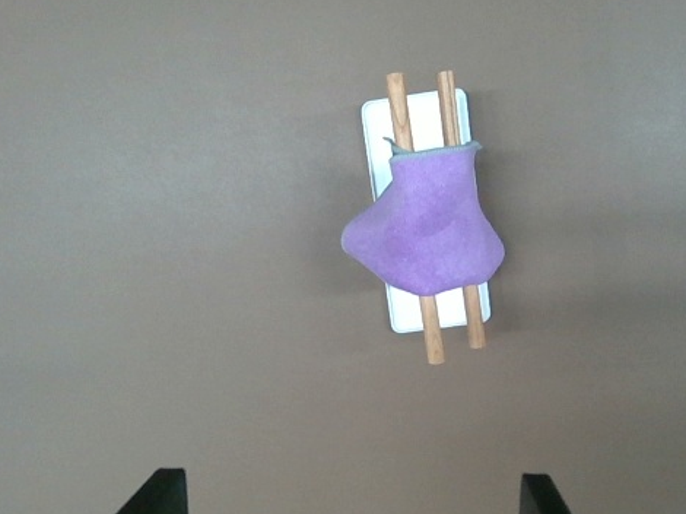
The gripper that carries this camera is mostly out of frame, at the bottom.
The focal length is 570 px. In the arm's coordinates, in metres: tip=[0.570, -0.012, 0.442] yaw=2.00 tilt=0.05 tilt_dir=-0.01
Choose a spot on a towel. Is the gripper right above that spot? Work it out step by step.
Towel: pixel (428, 225)
Where the gripper would land: (391, 292)
Offset right in the picture ~ 0.034 m
Offset up in the picture ~ 0.074 m
Picture right, in the arm's axes = (cos(yaw), sin(yaw)) = (cos(2.00), sin(2.00)) = (-0.416, 0.909)
Picture up, in the arm's axes = (-sin(yaw), cos(yaw)) = (-0.909, -0.416)
Move = offset right * picture right + offset up * picture up = 0.034 * (-0.416, 0.909) + 0.074 * (-0.909, -0.416) = (-0.081, 0.000) m
Goal = tip + move = (0.570, -0.012) + (-0.081, 0.000) = (0.489, -0.012) m
Distance to move = sqrt((-0.081)**2 + 0.000**2) = 0.081 m
Lined up (within 0.02 m)? 0.081 >= 0.02, so no
